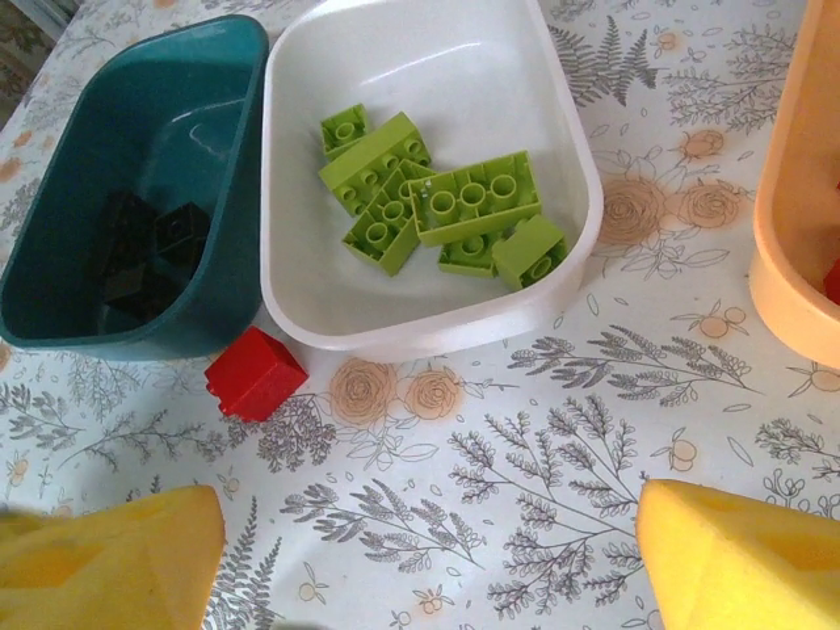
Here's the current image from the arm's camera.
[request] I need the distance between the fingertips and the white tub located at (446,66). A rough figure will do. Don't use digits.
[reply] Thirty-three centimetres
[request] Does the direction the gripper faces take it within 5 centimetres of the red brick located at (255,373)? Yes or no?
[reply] No
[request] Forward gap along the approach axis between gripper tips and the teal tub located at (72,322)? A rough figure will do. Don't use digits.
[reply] Twenty-five centimetres
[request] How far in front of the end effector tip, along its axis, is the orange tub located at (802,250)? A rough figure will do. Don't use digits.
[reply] Sixteen centimetres
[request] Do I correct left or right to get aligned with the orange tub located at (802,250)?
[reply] Right
